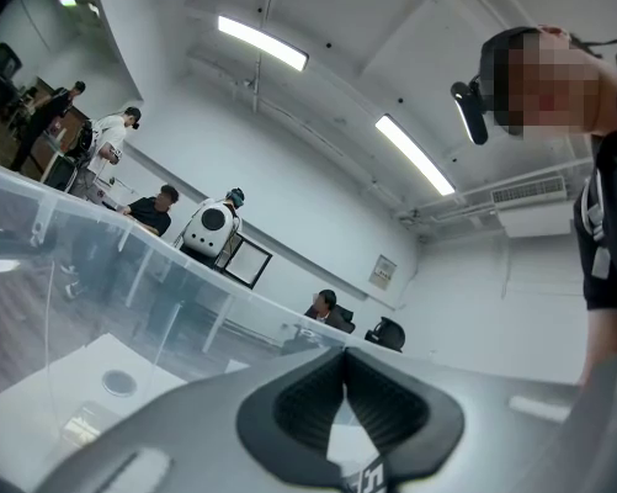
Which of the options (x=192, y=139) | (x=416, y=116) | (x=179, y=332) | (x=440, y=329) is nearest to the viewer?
(x=179, y=332)

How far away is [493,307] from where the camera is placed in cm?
159.7

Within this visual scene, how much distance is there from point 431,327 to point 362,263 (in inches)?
60.16

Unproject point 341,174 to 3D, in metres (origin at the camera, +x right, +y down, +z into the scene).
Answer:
(0.549, -1.250, 3.055)

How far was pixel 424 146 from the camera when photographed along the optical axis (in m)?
1.96

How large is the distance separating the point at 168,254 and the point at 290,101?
3092 mm

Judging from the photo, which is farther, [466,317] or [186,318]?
[466,317]

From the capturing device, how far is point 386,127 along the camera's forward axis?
159.1cm

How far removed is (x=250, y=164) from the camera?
2.74 metres

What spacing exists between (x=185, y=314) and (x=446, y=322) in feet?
9.93

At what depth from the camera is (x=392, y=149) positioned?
7.659ft

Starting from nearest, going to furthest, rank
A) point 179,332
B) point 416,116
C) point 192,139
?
point 179,332, point 416,116, point 192,139

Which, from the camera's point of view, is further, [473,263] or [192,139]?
[192,139]

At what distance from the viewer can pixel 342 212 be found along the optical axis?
3.01 meters

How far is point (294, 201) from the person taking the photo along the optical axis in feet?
9.35

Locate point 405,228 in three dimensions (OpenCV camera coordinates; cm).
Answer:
(190.1, -36.9, 332.3)

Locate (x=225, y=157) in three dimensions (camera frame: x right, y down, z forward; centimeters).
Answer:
(-128.8, -135.9, 266.3)

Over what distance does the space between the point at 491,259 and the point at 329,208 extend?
2.65m

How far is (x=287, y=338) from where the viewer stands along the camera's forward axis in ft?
0.94

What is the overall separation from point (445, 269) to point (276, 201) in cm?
299.2

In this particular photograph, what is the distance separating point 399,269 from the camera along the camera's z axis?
321.8cm

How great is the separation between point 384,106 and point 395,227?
2118 millimetres

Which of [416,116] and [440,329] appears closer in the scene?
[416,116]
